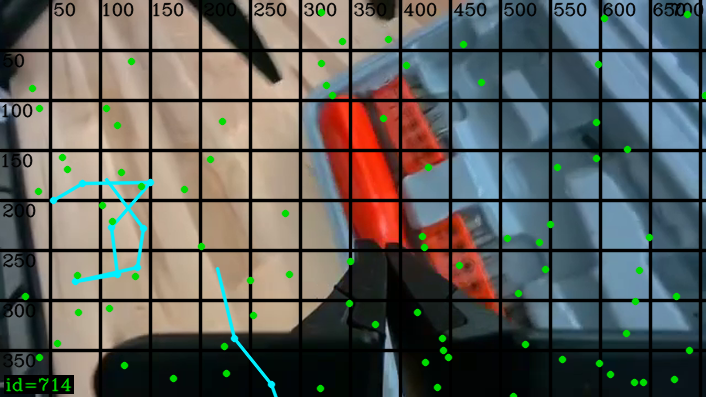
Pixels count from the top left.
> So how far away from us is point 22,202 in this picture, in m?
0.308 metres
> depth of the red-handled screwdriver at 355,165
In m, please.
0.146 metres
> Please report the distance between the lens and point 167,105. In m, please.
0.265 metres
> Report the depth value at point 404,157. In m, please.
0.149 metres
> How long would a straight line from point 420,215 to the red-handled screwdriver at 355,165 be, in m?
0.033 metres
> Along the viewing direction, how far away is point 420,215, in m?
0.139 metres
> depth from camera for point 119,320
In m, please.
0.223 metres
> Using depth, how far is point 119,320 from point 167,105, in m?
0.152 metres
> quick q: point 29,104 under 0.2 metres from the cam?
no
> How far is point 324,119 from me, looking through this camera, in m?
0.163 metres
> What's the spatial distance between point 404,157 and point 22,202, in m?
0.348 metres
